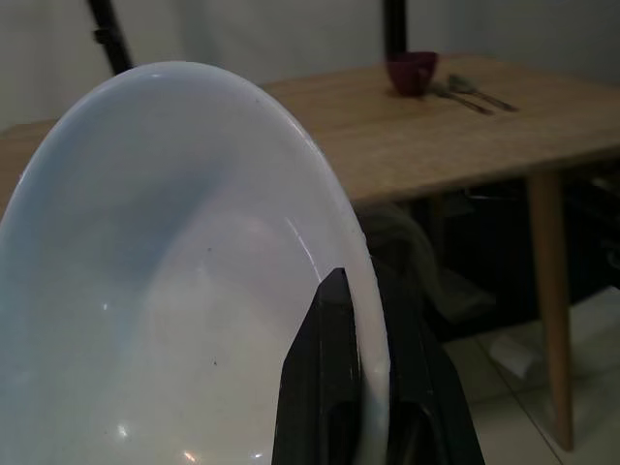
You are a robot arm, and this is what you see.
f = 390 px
(1) For this photo, is the spot at pixel (x=344, y=206) or the spot at pixel (x=292, y=269) closer to the camera?
Solution: spot at pixel (x=344, y=206)
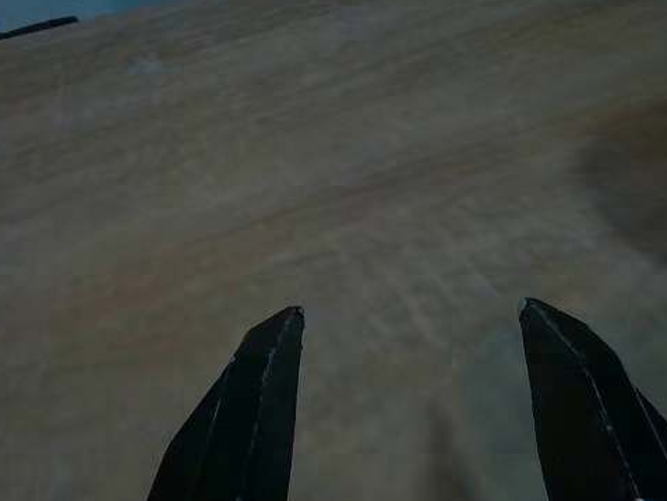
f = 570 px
(2) For this photo, is the spot at pixel (x=383, y=102) or the spot at pixel (x=523, y=244) closer to the camera?
Solution: spot at pixel (x=523, y=244)
